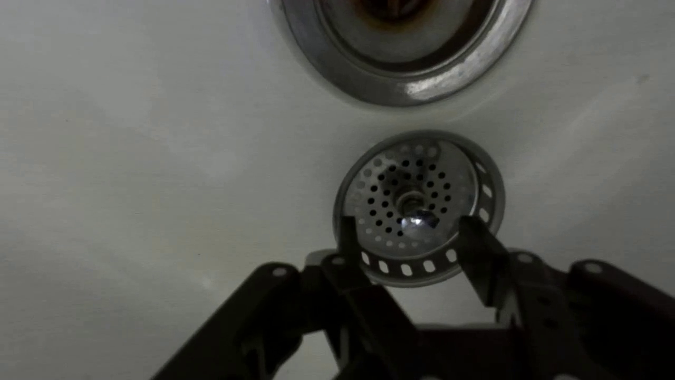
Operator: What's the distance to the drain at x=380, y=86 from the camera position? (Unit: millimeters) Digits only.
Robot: 191
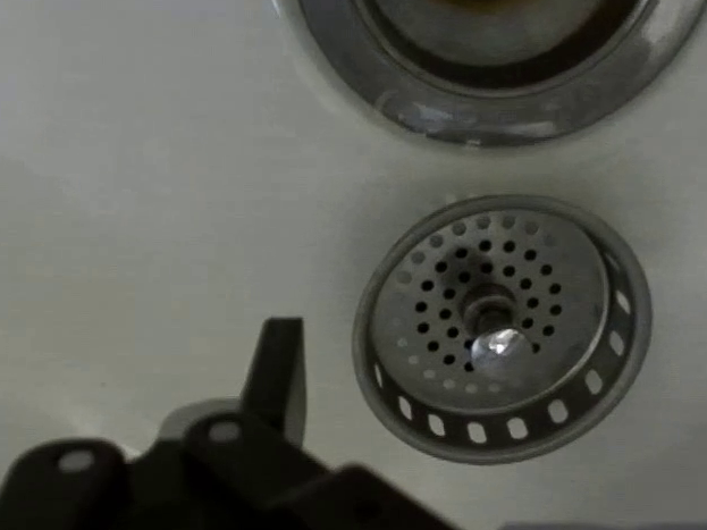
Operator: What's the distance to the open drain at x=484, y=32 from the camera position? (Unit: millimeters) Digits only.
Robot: 230
